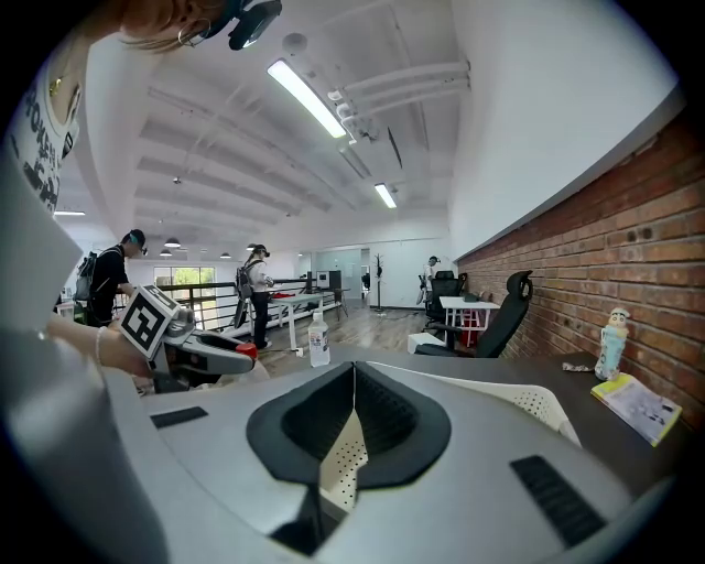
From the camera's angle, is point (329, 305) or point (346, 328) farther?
point (329, 305)

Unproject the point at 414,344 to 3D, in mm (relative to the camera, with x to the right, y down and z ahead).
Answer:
(779, 814, 1991)

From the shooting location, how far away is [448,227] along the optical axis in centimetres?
424.4

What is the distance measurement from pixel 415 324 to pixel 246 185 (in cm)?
546.8

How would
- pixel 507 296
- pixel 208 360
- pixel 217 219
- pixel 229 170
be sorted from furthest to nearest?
1. pixel 217 219
2. pixel 229 170
3. pixel 507 296
4. pixel 208 360

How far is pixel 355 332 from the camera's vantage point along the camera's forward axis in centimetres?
319.3

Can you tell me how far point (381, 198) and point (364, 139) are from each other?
3.134 meters

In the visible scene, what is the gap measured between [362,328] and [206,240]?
239.24 inches

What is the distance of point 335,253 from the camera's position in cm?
546.3

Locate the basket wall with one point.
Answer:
[518,402]

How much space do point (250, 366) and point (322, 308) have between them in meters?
2.836

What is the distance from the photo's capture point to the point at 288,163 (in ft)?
9.362

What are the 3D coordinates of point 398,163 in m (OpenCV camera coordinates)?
(0.691, -1.846, 2.247)

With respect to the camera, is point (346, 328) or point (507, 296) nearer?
point (507, 296)

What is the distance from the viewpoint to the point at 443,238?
14.219 ft

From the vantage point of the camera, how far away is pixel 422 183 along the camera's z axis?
132.40 inches

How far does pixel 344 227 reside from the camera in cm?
533.9

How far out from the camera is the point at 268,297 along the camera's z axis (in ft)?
7.864
